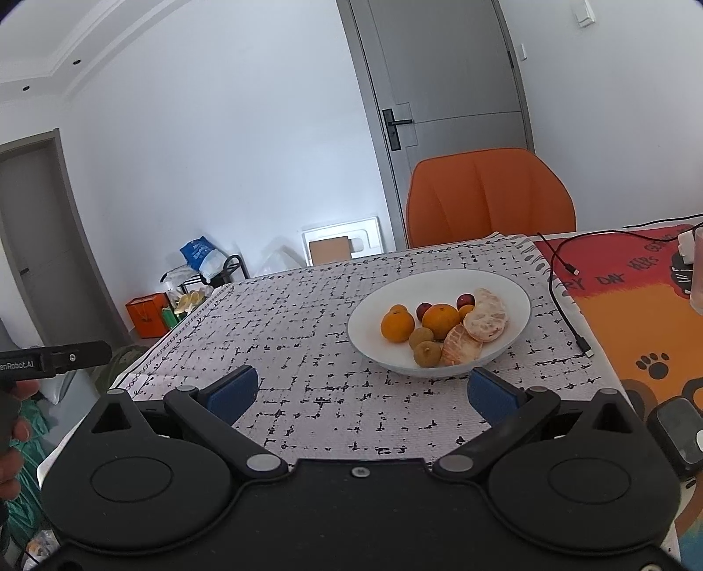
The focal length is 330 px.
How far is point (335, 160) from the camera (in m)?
1.725
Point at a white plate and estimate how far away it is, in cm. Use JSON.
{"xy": [440, 286], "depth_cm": 42.5}
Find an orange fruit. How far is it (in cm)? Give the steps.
Position in the image: (440, 318)
Opposite edges: (430, 329), (452, 306)
Size in the image = sqrt((452 - 430)^2 + (329 - 306)^2) = 32 px
Physical size: about 3.5 cm
Depth = focal length * physical size / size in the image = 330 * 3.5 / 32 = 36.1 cm
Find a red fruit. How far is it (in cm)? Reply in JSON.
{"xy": [465, 300], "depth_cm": 37.5}
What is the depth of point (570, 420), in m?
0.072
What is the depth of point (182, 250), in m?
1.840
